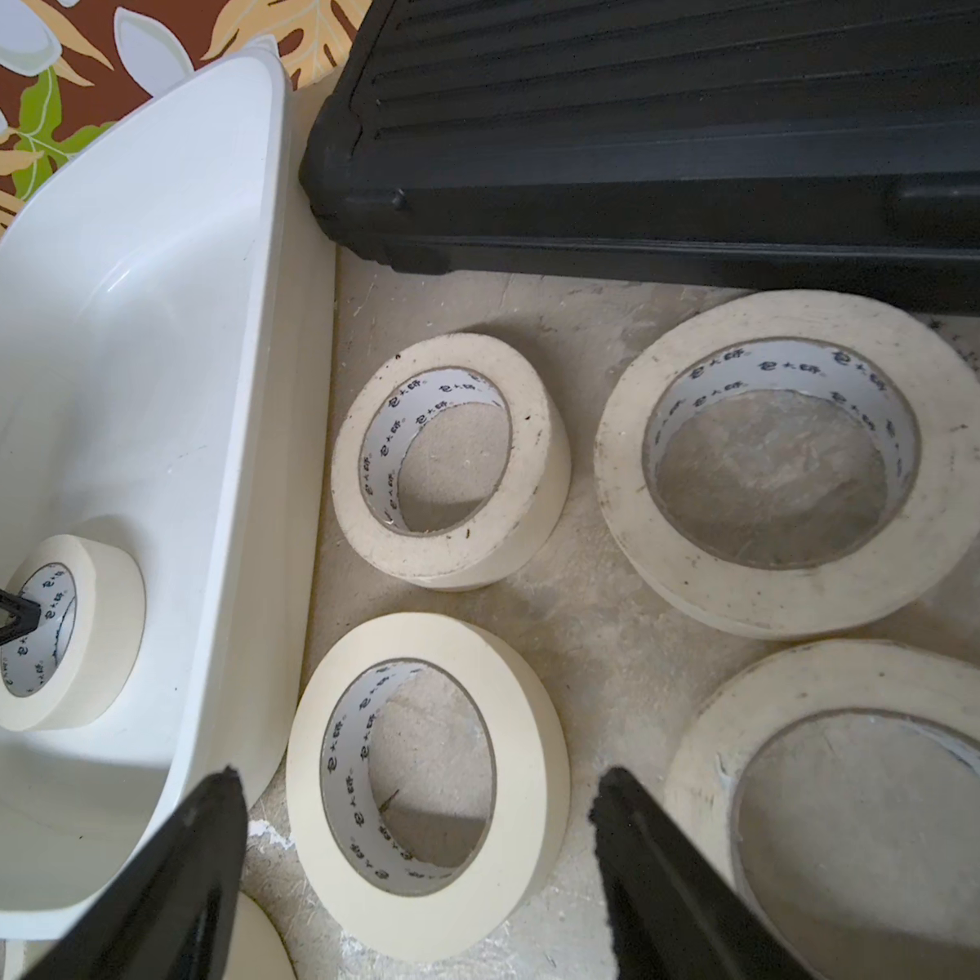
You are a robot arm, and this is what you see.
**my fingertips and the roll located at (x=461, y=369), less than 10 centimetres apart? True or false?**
False.

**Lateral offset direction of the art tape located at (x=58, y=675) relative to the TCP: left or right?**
Looks like left.

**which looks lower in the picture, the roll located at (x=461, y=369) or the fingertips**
The fingertips are lower in the picture.

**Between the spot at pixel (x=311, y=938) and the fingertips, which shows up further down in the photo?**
The spot at pixel (x=311, y=938) is further down in the photo.

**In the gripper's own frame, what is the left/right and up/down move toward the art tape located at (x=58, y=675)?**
You'd move 8.6 inches left and 6.2 inches down.

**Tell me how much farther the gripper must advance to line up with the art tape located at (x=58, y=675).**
About 7.4 inches, forward only.

